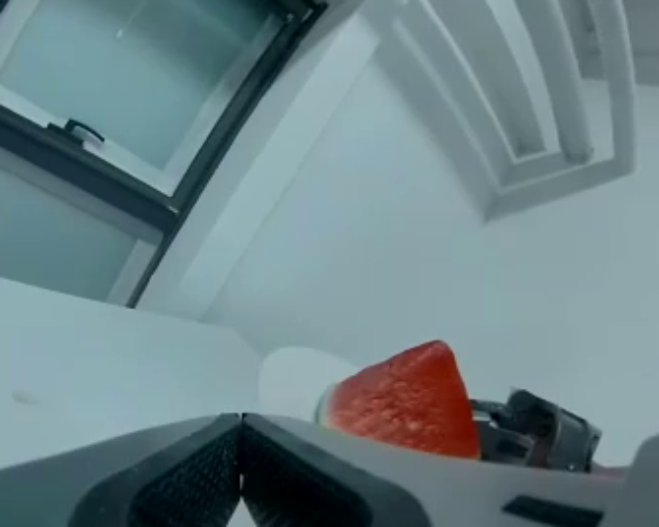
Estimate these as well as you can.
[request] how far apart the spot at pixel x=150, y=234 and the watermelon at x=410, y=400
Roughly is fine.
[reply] 96 centimeters.
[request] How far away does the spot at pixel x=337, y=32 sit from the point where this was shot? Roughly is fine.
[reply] 67 centimeters.
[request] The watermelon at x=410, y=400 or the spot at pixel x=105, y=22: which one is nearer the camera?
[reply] The watermelon at x=410, y=400.
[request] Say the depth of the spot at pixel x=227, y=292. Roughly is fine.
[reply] 75 centimeters.
